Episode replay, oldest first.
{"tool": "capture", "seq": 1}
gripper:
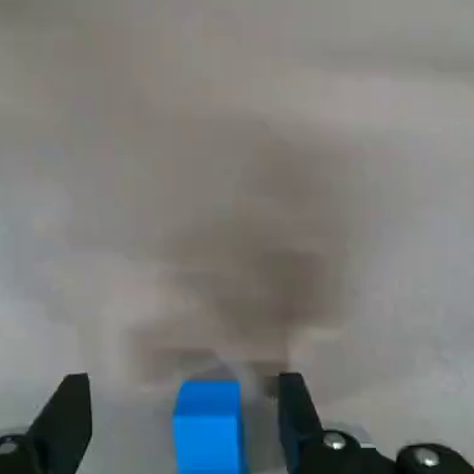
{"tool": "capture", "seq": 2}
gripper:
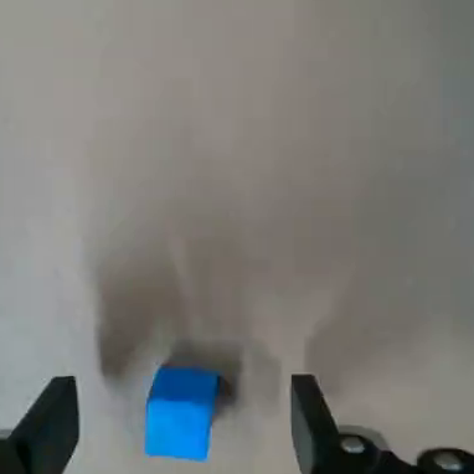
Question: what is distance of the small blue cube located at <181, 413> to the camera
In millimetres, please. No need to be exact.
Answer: 136 millimetres

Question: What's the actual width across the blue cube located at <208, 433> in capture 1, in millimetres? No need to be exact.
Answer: 20 millimetres

